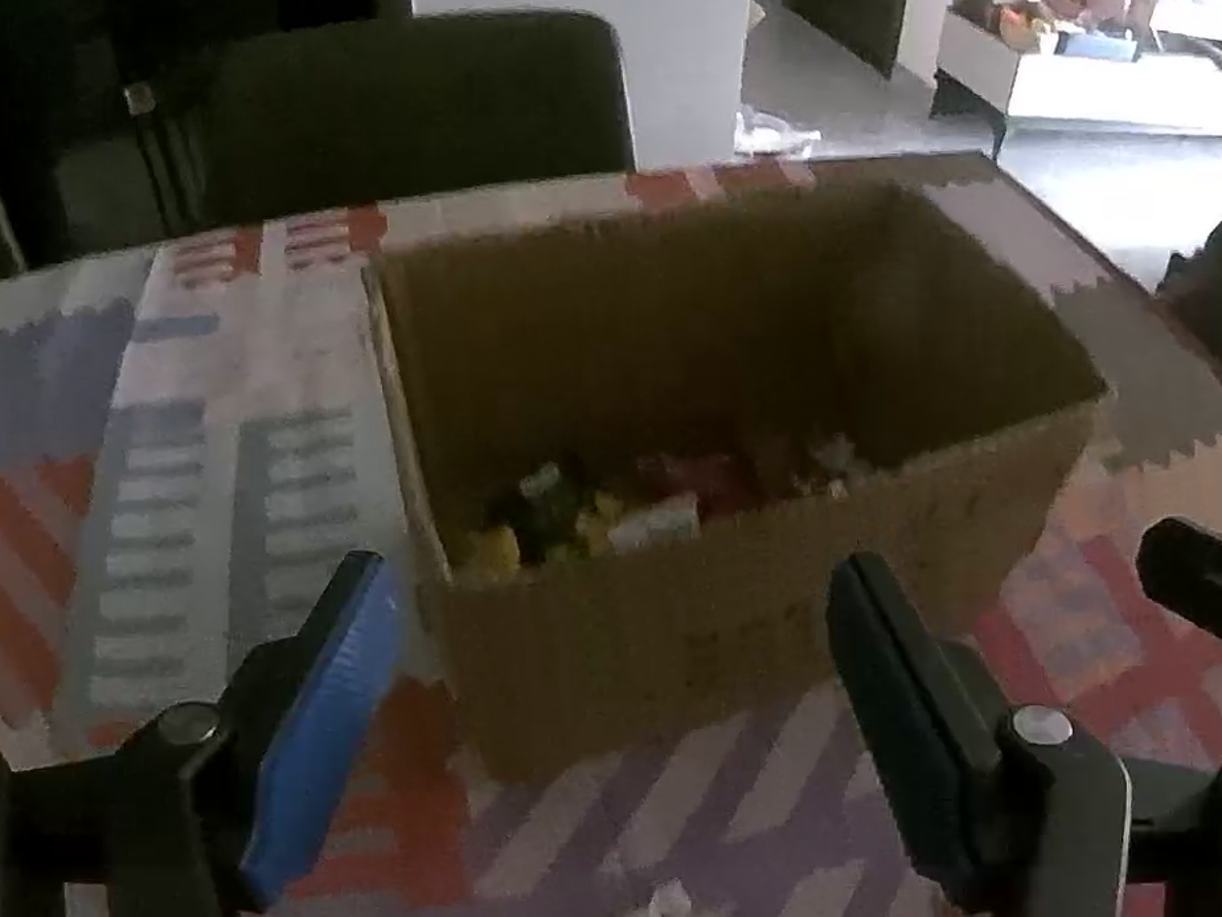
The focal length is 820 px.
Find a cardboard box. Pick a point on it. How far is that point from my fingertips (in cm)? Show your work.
Where the fingertips would meet: pixel (612, 570), depth ≈ 13.1 cm
Cardboard box: pixel (810, 310), depth ≈ 37.0 cm
Forward = object depth - fingertip depth = 37.0 - 13.1 = 23.9 cm
Right of the fingertips ≈ 9.1 cm
Down from the fingertips ≈ -5.7 cm
Straight-line distance = sqrt(forward^2 + right^2 + down^2) = sqrt(23.9^2 + 9.1^2 + (-5.7)^2) = 26.2 cm
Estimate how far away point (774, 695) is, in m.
0.309
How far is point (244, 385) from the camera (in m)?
0.453
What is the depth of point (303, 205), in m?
0.647
